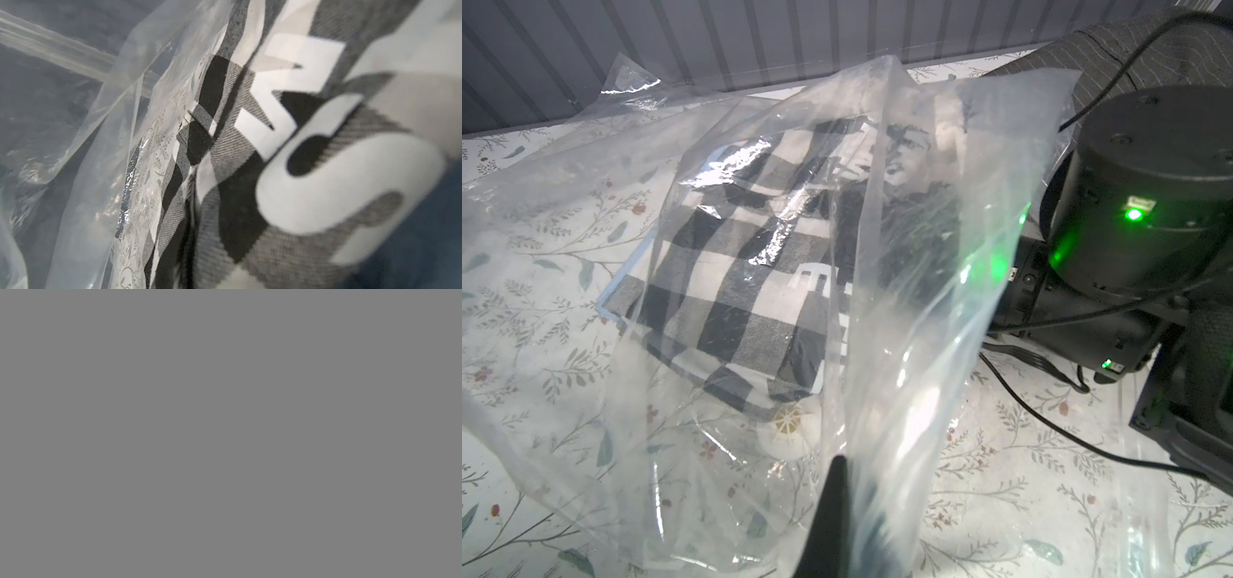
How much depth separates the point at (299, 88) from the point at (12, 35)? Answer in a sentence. The gap is 46.4 centimetres.
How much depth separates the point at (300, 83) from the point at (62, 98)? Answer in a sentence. The gap is 49.3 centimetres.
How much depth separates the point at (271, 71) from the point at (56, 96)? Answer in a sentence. The gap is 48.2 centimetres.
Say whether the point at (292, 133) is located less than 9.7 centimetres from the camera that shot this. Yes
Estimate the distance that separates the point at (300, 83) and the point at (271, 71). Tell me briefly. roughly 1.0 centimetres
